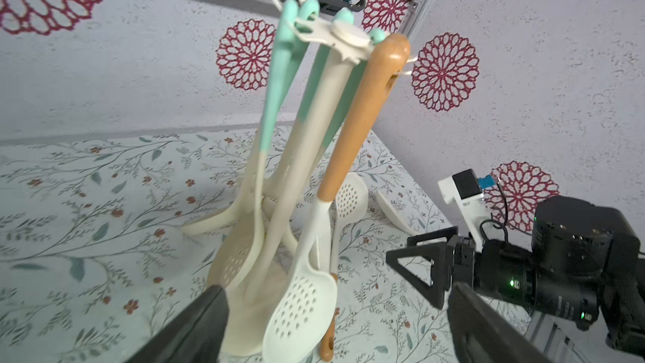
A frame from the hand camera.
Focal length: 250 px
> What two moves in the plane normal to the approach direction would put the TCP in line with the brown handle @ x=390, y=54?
Right: 0.026 m; up: 0.071 m.
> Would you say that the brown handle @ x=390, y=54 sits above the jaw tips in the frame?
Yes.
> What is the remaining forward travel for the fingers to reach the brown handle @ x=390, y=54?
0.089 m.
